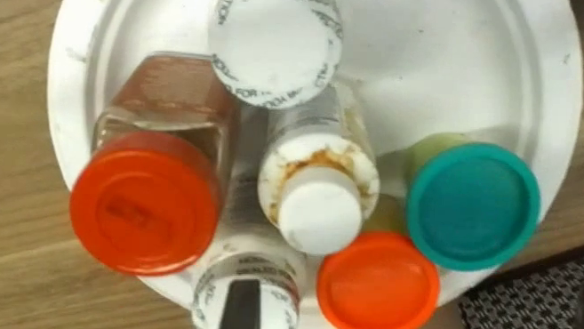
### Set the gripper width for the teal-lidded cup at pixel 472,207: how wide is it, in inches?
2 inches.

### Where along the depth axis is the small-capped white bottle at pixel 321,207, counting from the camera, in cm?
20 centimetres.

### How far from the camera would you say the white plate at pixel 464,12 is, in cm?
26 centimetres.

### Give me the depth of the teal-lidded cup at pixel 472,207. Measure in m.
0.25 metres.

